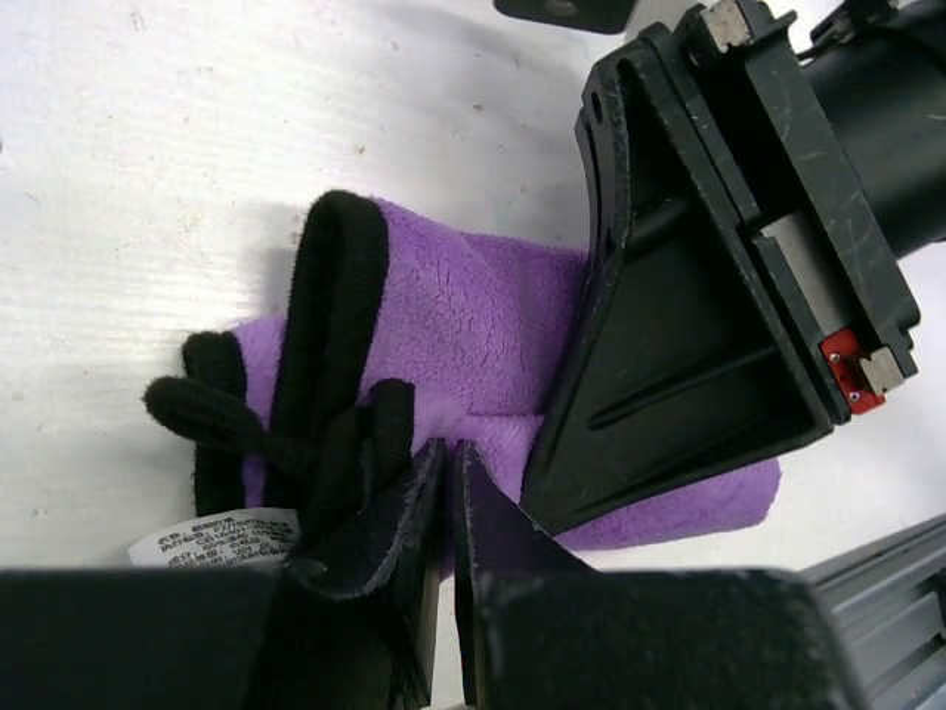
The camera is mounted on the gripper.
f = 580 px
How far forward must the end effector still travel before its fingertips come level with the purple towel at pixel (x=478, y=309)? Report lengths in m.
The purple towel at pixel (x=478, y=309): 0.029 metres.
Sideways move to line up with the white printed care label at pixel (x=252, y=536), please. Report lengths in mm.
Maybe 41 millimetres left.
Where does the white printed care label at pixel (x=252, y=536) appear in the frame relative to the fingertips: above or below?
In the frame, the white printed care label at pixel (x=252, y=536) is below the fingertips.
